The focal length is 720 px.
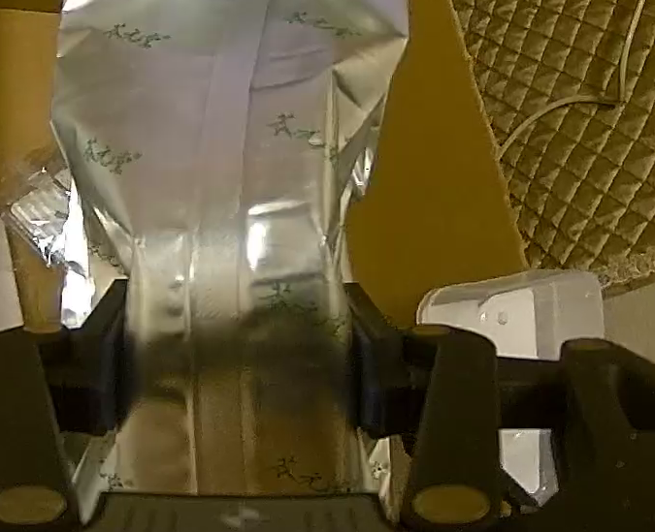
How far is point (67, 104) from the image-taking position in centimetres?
14.4

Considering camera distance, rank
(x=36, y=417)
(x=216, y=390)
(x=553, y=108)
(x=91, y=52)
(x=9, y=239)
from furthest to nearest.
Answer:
(x=553, y=108) > (x=9, y=239) > (x=91, y=52) > (x=216, y=390) > (x=36, y=417)

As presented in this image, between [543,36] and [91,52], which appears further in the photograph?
[543,36]

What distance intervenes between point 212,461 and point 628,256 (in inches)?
24.30

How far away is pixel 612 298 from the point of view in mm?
784

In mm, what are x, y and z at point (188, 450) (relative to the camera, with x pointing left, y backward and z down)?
(23, -123, 33)

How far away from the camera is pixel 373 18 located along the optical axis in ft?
0.491

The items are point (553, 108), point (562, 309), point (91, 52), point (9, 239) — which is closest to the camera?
point (91, 52)

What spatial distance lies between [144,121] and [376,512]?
102 millimetres

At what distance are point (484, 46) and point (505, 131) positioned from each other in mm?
103

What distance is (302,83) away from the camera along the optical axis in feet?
0.479

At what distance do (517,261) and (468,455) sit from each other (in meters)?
0.207

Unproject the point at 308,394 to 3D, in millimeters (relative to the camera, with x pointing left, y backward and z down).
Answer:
(3, -128, 23)

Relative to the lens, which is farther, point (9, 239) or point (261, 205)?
point (9, 239)

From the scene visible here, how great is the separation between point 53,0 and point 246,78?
0.731 ft

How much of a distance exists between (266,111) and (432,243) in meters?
0.183

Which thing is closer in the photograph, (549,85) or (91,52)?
(91,52)

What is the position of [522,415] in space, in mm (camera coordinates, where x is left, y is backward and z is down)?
(-29, -103, 23)

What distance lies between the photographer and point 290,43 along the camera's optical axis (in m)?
0.148

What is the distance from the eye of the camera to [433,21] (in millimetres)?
298

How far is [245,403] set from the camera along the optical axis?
126 mm

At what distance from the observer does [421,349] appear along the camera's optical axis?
0.109 meters

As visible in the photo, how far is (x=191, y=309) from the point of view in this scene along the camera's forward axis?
0.130 metres
